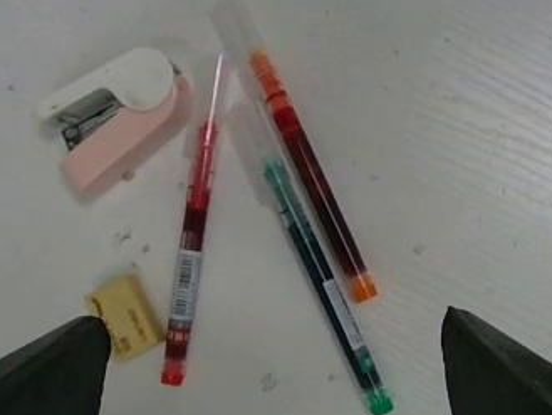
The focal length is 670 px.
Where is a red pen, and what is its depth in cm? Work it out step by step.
Location: (190, 251)
Edge pixels: (172, 385), (216, 61)
Apparent size = sqrt((216 - 172)^2 + (385 - 61)^2) = 327 px
True size ≈ 14.0 cm
Distance from the camera = focal length * true size / apparent size = 670 * 14.0 / 327 = 28.7 cm
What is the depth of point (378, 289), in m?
0.276
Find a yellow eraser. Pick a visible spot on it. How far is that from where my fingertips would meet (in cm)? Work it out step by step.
Where the fingertips would meet: pixel (273, 329), depth ≈ 14.9 cm
Yellow eraser: pixel (119, 304), depth ≈ 28.0 cm
Forward = object depth - fingertip depth = 28.0 - 14.9 = 13.1 cm
Right of the fingertips ≈ -7.0 cm
Down from the fingertips ≈ 0.7 cm
Total distance = sqrt(forward^2 + right^2 + down^2) = sqrt(13.1^2 + (-7.0)^2 + 0.7^2) = 14.9 cm
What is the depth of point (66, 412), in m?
0.123
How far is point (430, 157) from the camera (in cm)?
27.4
